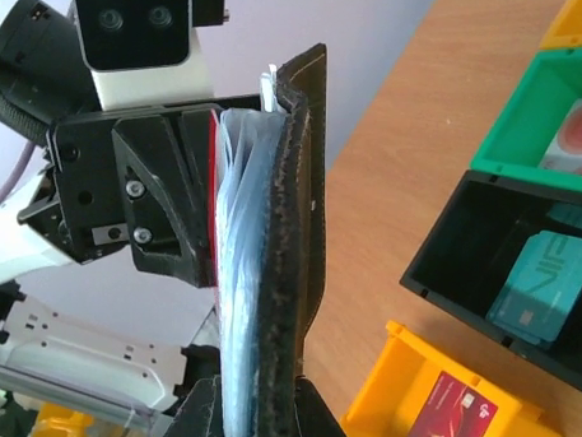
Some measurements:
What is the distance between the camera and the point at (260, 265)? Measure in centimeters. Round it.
The camera is 7 centimeters from the point at (260, 265).
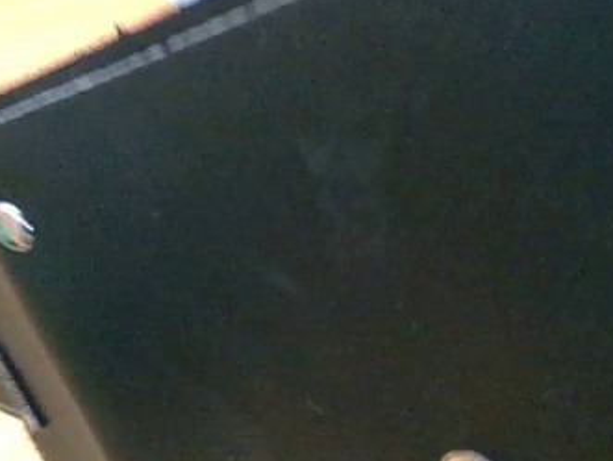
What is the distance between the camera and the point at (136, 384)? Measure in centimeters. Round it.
The camera is 9 centimeters from the point at (136, 384).
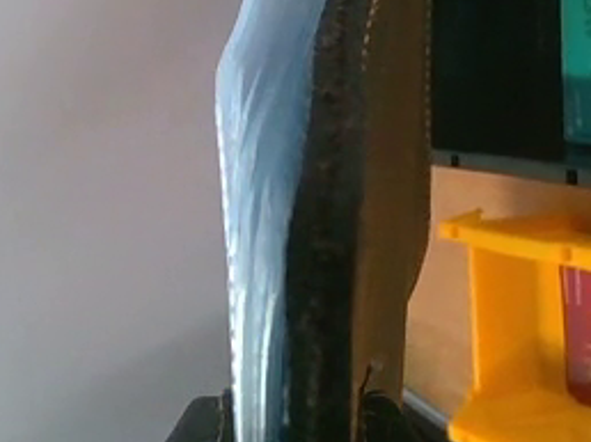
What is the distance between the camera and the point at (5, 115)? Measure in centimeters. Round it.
The camera is 84 centimeters from the point at (5, 115).
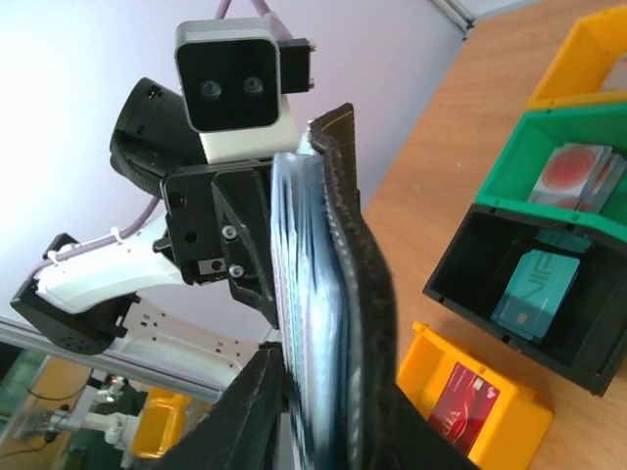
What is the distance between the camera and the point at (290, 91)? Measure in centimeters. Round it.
The camera is 18 centimeters from the point at (290, 91).
